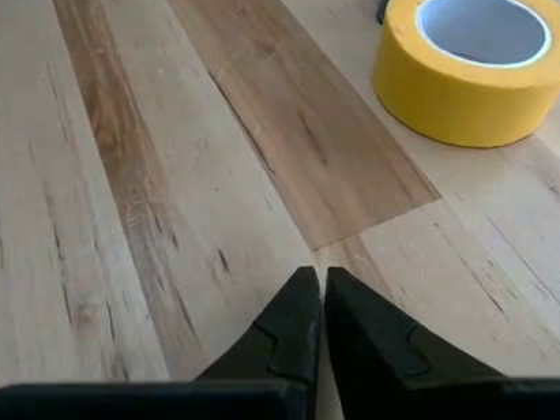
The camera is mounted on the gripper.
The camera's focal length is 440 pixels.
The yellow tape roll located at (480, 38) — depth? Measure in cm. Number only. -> 15.1
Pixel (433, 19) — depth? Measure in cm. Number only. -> 14.8
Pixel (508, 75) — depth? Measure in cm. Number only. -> 12.4
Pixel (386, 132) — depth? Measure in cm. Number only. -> 14.5
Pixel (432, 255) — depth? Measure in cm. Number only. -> 12.0
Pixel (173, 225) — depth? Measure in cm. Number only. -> 12.5
